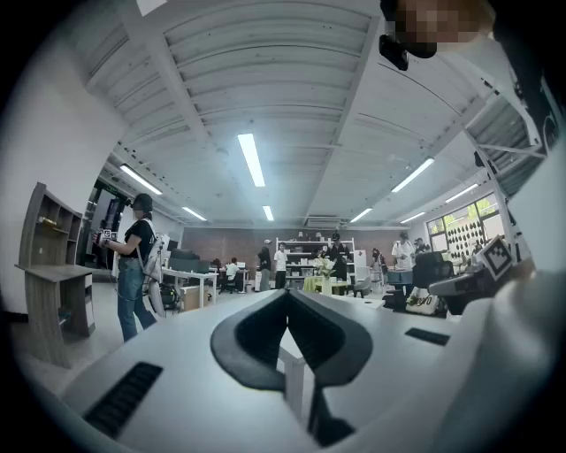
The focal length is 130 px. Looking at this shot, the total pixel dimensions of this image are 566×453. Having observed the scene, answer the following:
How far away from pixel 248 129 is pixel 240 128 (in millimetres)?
120

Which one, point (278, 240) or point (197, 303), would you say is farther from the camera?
point (278, 240)

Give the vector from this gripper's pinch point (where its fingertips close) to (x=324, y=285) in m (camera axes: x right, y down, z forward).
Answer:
(0.281, 0.387, 0.808)

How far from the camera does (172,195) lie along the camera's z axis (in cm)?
314.5

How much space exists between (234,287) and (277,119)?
15.603ft

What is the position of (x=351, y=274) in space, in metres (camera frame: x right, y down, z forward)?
(2.513, 1.851, 4.580)

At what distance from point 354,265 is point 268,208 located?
3.877 m

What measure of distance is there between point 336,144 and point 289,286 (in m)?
4.272

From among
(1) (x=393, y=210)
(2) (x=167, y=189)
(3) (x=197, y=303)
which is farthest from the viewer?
(1) (x=393, y=210)

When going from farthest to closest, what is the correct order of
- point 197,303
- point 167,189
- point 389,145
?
point 167,189 → point 197,303 → point 389,145

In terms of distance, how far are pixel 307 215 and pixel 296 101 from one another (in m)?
3.534

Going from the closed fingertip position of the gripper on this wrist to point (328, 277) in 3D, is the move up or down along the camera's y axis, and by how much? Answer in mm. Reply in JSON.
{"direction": "down", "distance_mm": 328}

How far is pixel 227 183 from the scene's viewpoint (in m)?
2.894

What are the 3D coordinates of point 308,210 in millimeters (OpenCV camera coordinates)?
(765, -516, 4328)

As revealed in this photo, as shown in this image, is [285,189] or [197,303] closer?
[197,303]

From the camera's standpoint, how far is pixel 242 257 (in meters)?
4.888

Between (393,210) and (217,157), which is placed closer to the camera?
(217,157)

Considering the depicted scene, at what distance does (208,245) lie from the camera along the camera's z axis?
4912 mm

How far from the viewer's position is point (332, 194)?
3543 millimetres

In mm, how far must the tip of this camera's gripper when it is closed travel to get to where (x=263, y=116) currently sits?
2116

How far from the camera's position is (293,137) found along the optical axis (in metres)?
1.886

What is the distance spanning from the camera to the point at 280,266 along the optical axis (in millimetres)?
3821

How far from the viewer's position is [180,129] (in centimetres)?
149.6

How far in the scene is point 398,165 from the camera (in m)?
2.197

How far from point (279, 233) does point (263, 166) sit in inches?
121.37

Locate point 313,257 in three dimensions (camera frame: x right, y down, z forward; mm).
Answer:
(1078, 1180, 4904)

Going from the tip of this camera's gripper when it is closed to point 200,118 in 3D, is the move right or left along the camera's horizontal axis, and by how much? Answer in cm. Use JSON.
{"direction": "left", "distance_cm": 119.9}
